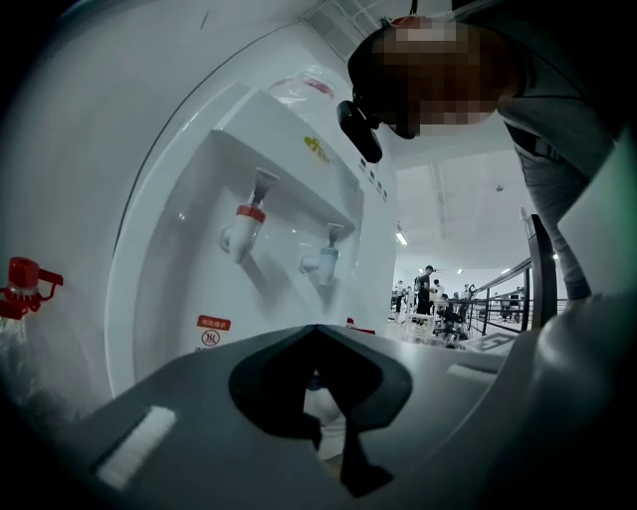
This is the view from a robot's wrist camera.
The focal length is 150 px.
<question>please estimate depth for pixel x=459, y=271
In metres, please. Tell me briefly.</question>
<answer>Roughly 3.81 m.</answer>
<question>Can you see whether pixel x=334, y=220 or pixel x=251, y=273 is farther from the camera? Tell me briefly.</question>
<answer>Pixel x=334, y=220 is the farther one.</answer>
<question>Tell me the distance from the viewpoint to pixel x=457, y=209. In metres, please. Tell me briefly.</question>
<answer>Roughly 2.73 m.</answer>
<question>What distance is pixel x=418, y=174 from the camera at (metres)? Tell me briefly.</question>
<answer>Its depth is about 2.19 m.</answer>
<question>hey which is further back, pixel x=458, y=251 or pixel x=241, y=228
Tell me briefly.</question>
<answer>Pixel x=458, y=251, it's more distant.</answer>
